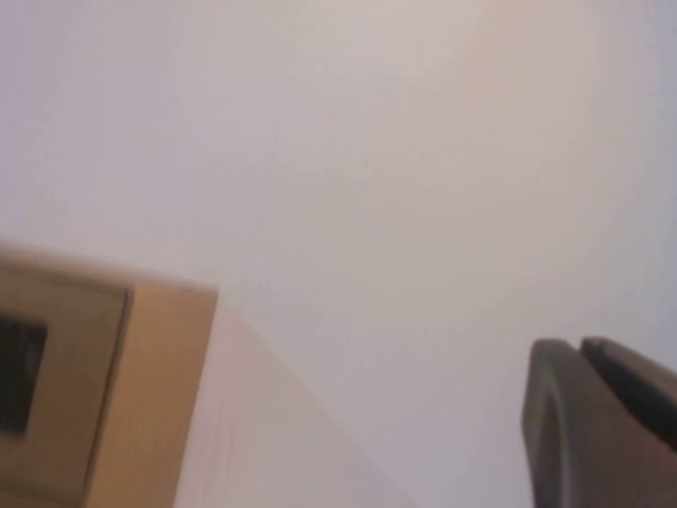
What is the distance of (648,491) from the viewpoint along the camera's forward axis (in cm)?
5.9

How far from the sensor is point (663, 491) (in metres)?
0.06

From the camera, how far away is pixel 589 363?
0.10 metres

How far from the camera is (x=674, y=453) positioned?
7.2 centimetres
